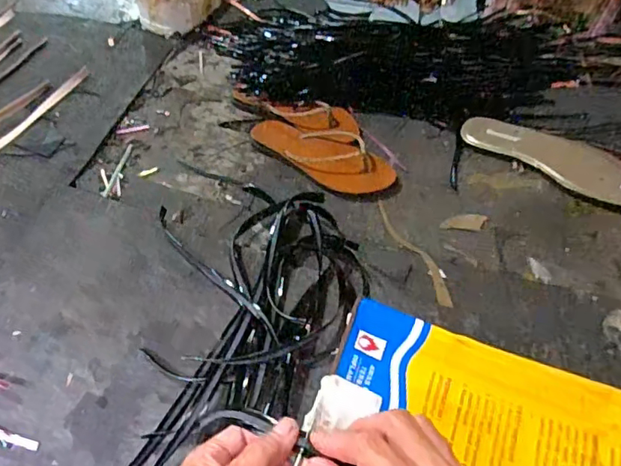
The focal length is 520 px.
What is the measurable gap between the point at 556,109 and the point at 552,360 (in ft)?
1.583

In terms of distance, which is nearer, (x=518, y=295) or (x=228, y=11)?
(x=518, y=295)

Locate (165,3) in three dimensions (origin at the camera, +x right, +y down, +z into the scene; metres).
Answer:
(-0.294, -0.468, 0.993)

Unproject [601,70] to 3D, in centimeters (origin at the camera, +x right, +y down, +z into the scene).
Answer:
(50.5, -29.3, 100.7)

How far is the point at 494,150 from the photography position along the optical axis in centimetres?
89.4

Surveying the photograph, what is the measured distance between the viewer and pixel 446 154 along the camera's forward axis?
0.905m

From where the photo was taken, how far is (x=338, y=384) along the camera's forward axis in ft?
1.226

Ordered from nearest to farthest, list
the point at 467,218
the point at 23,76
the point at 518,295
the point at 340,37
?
the point at 518,295 → the point at 467,218 → the point at 23,76 → the point at 340,37

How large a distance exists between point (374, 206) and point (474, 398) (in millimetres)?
459

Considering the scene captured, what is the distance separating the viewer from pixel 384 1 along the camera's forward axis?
1141 millimetres

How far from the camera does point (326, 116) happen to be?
0.897 meters

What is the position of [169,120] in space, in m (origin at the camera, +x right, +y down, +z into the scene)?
(-0.254, -0.203, 0.888)

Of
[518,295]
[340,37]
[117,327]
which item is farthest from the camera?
[340,37]

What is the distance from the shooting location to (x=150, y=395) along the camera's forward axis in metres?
0.579

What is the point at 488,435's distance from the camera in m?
0.371

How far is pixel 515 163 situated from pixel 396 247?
10.56 inches

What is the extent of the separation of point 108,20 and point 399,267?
2.816 feet

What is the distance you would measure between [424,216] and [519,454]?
485mm

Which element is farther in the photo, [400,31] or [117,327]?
[400,31]

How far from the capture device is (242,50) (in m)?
1.039

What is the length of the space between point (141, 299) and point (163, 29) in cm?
62.4

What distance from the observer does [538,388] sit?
0.386 m

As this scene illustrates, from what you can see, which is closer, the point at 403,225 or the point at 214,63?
the point at 403,225
